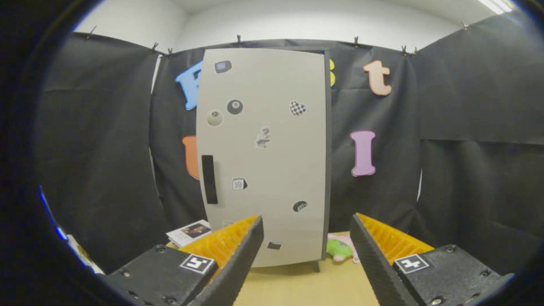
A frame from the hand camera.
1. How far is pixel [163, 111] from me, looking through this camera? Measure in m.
Approximately 1.085 metres
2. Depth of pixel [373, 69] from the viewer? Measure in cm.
Approximately 95.0 centimetres
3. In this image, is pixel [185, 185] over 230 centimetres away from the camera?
No
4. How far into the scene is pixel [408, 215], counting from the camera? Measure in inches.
Approximately 37.8 inches
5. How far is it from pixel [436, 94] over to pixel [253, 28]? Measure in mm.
Approximately 1382 millimetres
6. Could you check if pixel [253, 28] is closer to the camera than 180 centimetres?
Yes
